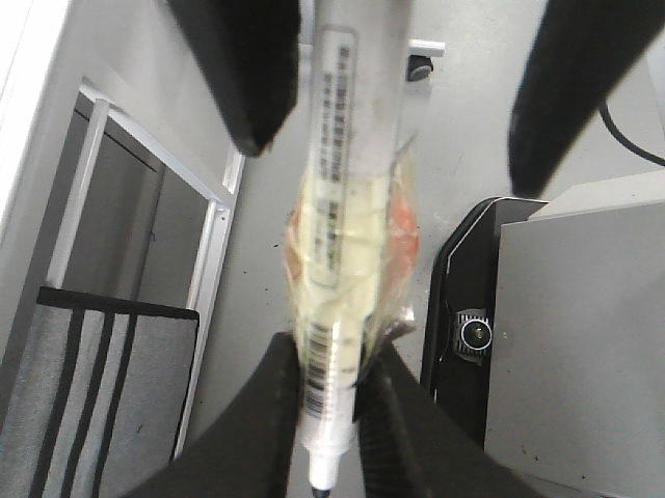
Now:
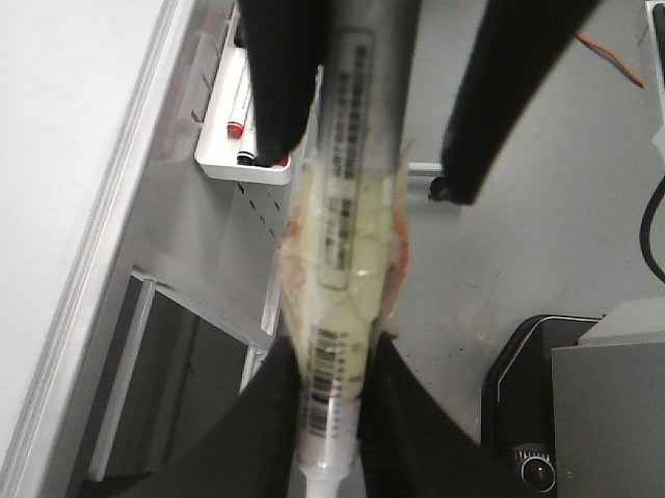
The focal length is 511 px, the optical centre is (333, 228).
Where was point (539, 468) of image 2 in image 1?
[478, 329]
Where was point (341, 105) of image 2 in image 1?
moved
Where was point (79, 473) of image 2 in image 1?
[35, 280]
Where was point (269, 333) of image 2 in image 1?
[231, 191]
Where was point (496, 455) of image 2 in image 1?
[439, 320]
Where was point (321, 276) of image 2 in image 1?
moved
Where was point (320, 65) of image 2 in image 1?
moved
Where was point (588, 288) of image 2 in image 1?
hidden
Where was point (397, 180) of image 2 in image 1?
moved
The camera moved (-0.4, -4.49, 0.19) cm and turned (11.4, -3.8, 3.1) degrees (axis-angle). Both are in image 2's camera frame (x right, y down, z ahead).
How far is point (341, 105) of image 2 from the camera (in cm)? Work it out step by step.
In image 1: it moved, so can't triangulate
Depth ≈ 8.1 cm
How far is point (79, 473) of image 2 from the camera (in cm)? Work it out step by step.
In image 1: (35, 280)
Lens distortion: small
Without the rotation = (35, 280) rotated by (-11.4, 3.8, -3.1) degrees = (73, 398)
Disparity in y = 398 - 473 = -75 px
Pixels from centre = 398 - 228 = 170 px
Depth = (focal length × move down - pixels from centre × move ahead) / disparity = (511 × (-4.49) - 170 × 0.19) / (-75) = (-2294.39 - 32.3) / (-75) = -2326.69 / (-75) = 31.0 cm
